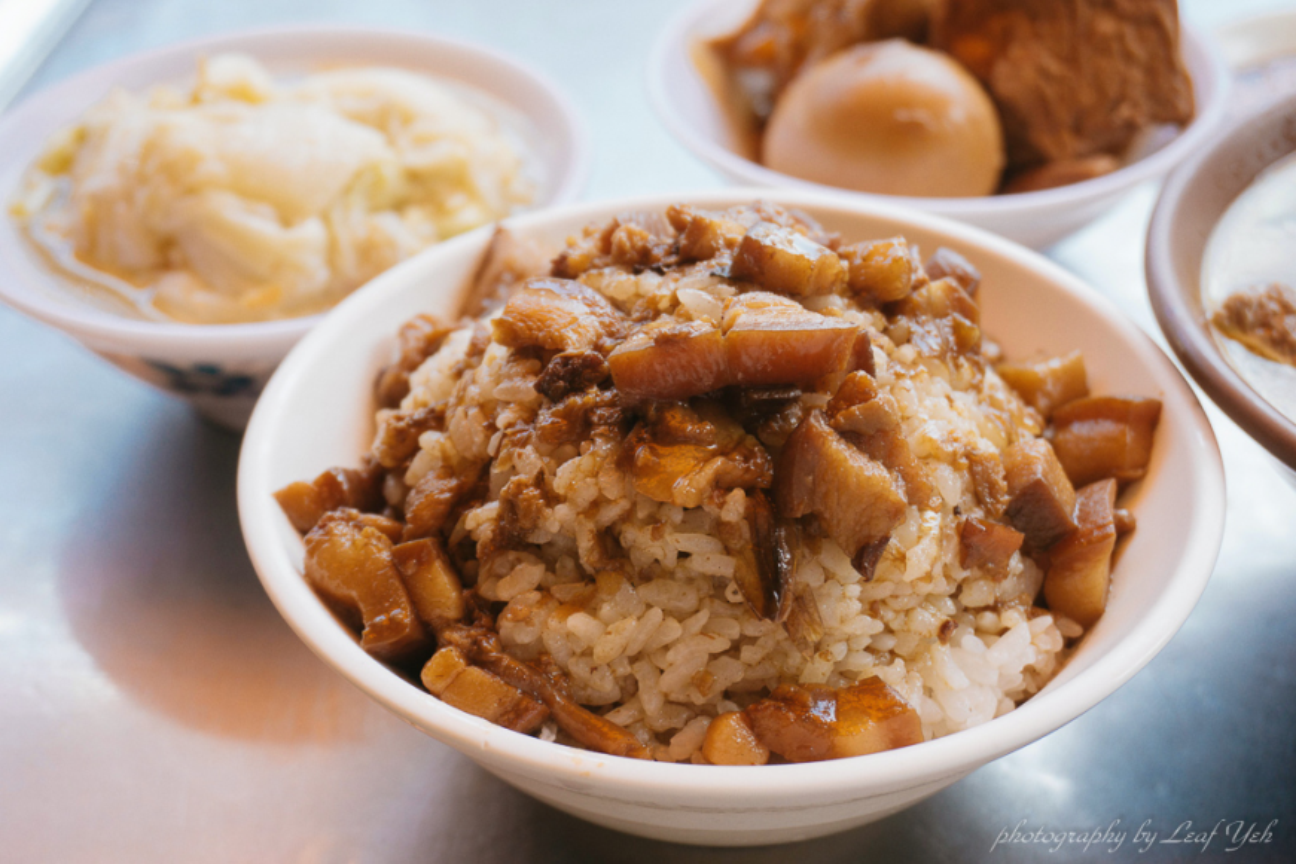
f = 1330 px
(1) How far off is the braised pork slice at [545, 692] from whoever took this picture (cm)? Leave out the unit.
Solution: 15.8
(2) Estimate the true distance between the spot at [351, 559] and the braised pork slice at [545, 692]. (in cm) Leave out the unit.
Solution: 2.9
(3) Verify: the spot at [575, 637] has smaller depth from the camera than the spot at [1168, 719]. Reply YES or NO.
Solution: YES
